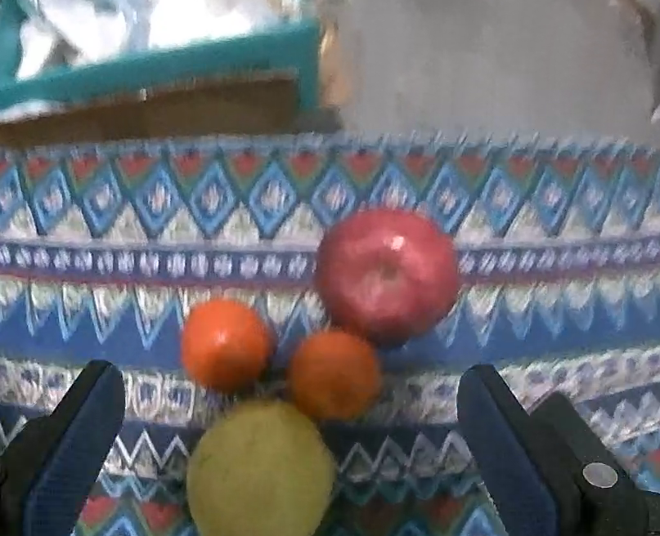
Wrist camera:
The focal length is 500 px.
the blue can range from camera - not found
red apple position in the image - (385, 275)
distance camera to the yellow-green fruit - 185 millimeters
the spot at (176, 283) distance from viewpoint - 280 millimeters
